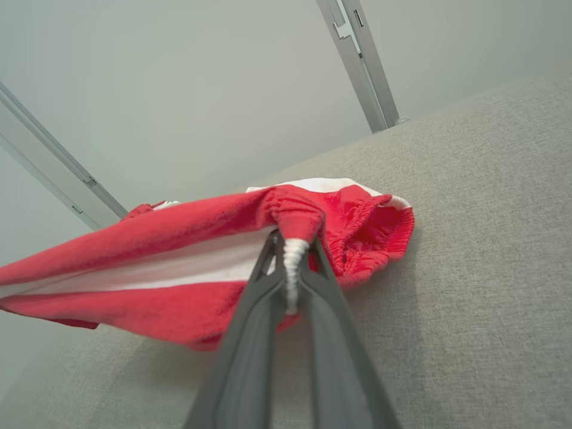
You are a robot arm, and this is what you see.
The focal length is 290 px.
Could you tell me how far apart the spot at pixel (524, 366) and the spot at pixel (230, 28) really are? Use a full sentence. Going straight from the spot at pixel (524, 366) to the spot at pixel (230, 28) covers 75.9 cm.
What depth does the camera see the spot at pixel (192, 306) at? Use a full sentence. The spot at pixel (192, 306) is at a depth of 12.5 cm.
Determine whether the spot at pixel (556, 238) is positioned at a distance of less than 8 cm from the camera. no
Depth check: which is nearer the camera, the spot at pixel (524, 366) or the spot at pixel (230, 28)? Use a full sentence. The nearer to the camera, of the spot at pixel (524, 366) and the spot at pixel (230, 28), is the spot at pixel (524, 366).
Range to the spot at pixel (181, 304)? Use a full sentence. Seen from the camera, the spot at pixel (181, 304) lies at a depth of 12.7 cm.
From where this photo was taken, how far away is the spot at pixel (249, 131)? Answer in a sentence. The distance from the camera to the spot at pixel (249, 131) comes out to 81.3 cm.
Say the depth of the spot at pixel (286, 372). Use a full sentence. From the viewpoint of this photo, the spot at pixel (286, 372) is 21.1 cm away.
